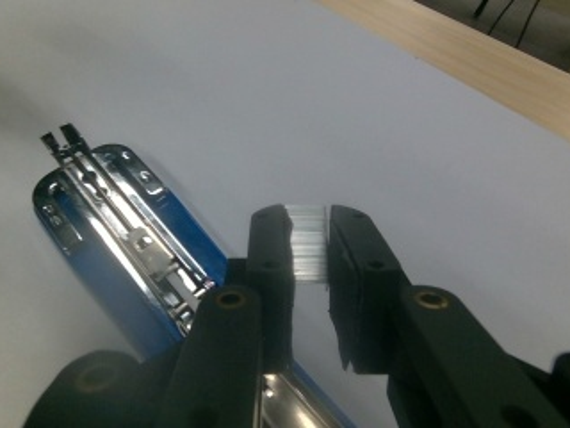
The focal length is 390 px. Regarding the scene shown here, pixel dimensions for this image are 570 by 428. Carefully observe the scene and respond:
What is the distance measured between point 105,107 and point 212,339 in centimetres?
22.1

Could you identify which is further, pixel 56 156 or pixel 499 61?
pixel 499 61

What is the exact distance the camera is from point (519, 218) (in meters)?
0.203

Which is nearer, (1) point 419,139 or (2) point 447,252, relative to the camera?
(2) point 447,252

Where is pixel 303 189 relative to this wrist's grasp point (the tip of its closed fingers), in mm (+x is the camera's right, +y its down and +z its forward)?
(5, -19, 95)

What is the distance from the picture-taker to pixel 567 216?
0.205 metres

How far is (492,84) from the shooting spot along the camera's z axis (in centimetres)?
29.6

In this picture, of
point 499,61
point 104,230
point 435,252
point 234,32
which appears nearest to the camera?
point 104,230

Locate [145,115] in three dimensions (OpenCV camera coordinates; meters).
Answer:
(-0.086, -0.061, 0.234)

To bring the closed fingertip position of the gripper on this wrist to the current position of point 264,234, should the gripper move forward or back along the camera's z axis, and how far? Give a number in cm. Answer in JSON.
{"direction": "back", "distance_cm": 2.5}

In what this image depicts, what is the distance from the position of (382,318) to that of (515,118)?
8.82 inches

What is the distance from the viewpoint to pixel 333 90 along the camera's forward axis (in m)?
0.253

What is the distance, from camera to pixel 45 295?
0.555ft

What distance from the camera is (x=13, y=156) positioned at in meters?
0.212

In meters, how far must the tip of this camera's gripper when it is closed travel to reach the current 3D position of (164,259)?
0.065

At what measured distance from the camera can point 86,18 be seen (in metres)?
0.289

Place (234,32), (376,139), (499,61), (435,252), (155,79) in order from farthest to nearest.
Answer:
(499,61)
(234,32)
(155,79)
(376,139)
(435,252)

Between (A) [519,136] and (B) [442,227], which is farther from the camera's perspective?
(A) [519,136]

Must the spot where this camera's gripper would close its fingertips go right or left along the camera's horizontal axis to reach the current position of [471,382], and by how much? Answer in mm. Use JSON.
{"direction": "right", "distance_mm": 20}

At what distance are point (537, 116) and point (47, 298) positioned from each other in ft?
1.058

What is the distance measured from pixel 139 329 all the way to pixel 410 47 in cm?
29.4

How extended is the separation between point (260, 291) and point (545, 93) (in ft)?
1.025

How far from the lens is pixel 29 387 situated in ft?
0.487

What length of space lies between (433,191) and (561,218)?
0.215ft

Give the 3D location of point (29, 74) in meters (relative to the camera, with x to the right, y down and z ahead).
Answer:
(-0.171, -0.094, 0.252)

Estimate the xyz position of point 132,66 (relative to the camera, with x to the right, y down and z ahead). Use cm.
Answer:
(-10.4, -10.0, 25.9)

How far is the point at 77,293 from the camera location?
0.170 meters
